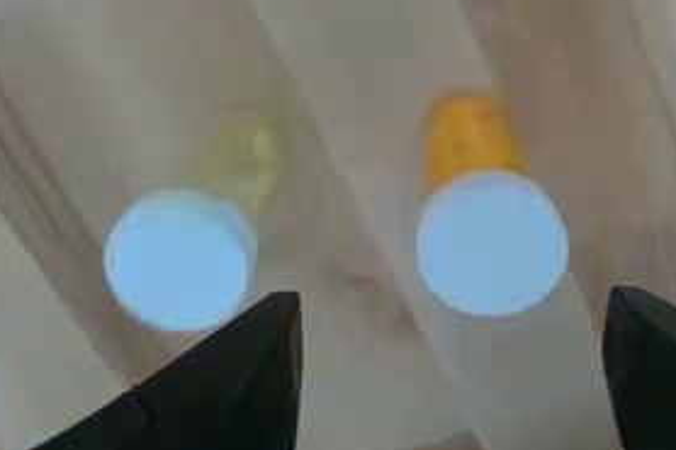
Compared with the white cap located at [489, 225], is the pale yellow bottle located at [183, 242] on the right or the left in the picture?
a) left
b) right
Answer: a
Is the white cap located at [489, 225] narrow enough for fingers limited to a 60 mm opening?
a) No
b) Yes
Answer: b
